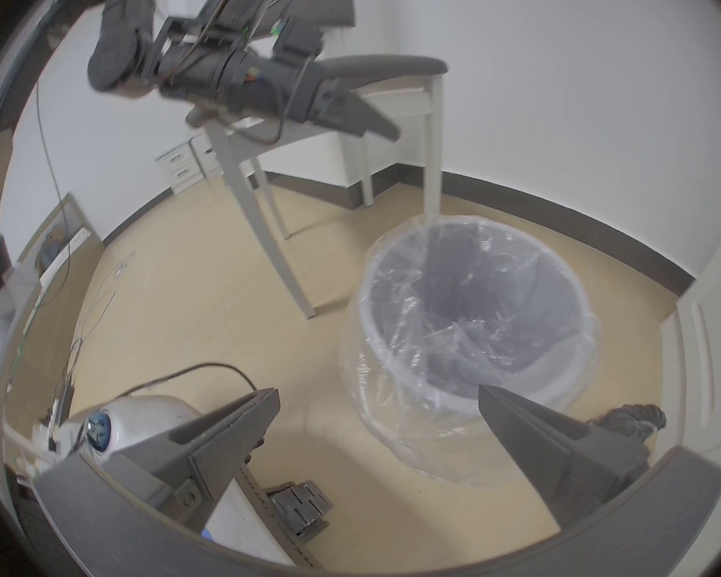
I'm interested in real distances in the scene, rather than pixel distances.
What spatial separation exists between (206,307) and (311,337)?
1.277 feet

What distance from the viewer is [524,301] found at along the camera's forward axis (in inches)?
9.60

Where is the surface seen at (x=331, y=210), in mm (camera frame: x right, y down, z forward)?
(-114, -303, 822)

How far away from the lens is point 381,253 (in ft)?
0.773

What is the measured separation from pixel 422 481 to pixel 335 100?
45.5 cm

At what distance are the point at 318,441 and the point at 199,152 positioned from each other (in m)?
2.927

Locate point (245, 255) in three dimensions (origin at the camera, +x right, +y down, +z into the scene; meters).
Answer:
(-0.417, -0.117, 0.732)

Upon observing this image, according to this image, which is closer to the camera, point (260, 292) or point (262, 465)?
point (262, 465)

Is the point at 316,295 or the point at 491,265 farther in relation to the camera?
the point at 316,295

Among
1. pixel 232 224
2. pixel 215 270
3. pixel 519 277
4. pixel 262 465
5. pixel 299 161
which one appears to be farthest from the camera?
pixel 232 224

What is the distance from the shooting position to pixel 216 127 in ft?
0.628

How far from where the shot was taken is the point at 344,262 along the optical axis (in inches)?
23.88

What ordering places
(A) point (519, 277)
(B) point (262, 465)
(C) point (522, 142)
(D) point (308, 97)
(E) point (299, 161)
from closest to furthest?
(D) point (308, 97)
(A) point (519, 277)
(B) point (262, 465)
(C) point (522, 142)
(E) point (299, 161)

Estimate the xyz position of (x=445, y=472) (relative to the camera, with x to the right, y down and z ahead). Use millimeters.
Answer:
(123, 280, 253)

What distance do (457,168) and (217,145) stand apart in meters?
0.743

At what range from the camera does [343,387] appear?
38.2 cm

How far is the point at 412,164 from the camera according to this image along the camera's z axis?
78.9 cm

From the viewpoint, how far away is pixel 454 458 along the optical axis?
0.873 feet

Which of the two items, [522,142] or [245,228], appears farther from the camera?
[245,228]

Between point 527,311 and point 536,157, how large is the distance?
1.812 ft

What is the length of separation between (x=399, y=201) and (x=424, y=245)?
1.947 ft

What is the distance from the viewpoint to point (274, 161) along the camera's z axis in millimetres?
983

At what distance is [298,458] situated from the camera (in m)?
0.307
